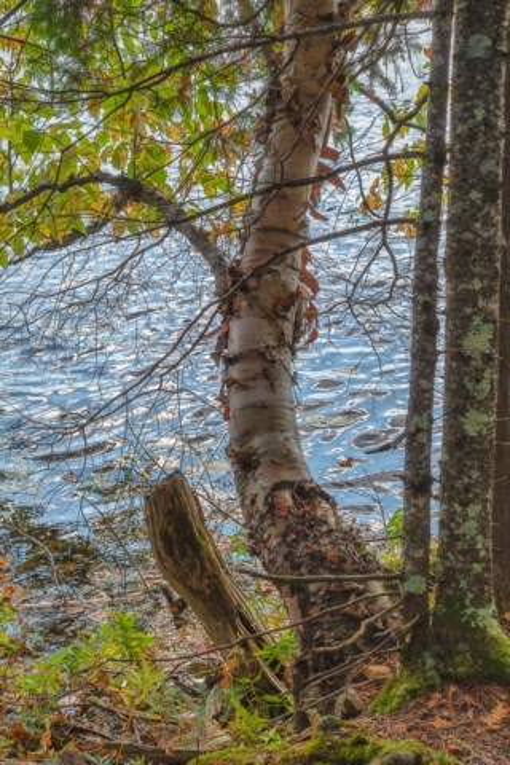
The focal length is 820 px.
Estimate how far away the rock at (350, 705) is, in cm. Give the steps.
Opposite edges: (349, 688), (349, 719)
Physical span ≈ 11.1 cm
Span in the image = 719 − 688 = 31 px
Distance = focal length × physical span / span in the image = 820 × 11.1 / 31 = 293.6 cm
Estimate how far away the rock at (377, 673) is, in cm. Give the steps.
Opposite edges: (363, 672), (391, 671)
Physical span ≈ 11.0 cm
Span in the image = √((391 − 363)² + (672 − 671)²) = 28 px
Distance = focal length × physical span / span in the image = 820 × 11.0 / 28 = 322.1 cm
